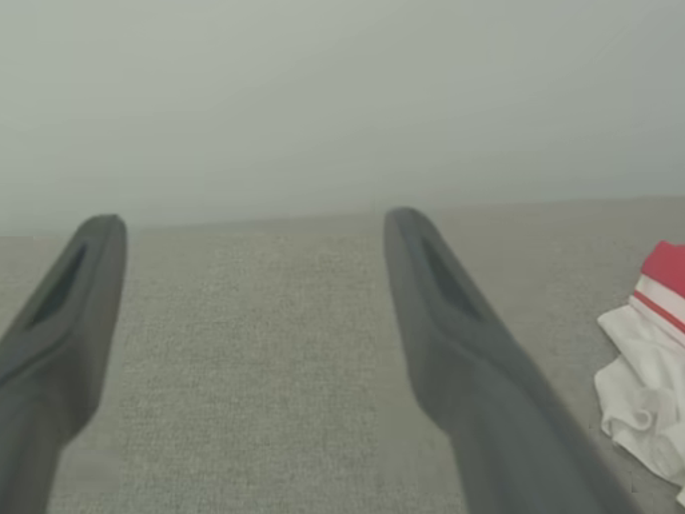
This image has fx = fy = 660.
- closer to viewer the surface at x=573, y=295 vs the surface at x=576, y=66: the surface at x=573, y=295
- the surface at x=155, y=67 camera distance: 596 mm
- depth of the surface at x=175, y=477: 277 mm
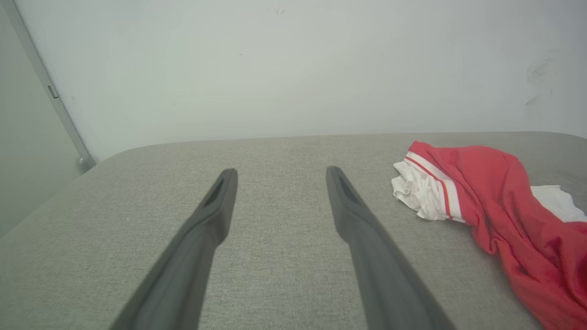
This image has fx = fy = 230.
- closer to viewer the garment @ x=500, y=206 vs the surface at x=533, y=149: the garment @ x=500, y=206
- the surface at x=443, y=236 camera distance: 235 mm
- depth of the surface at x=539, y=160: 361 mm
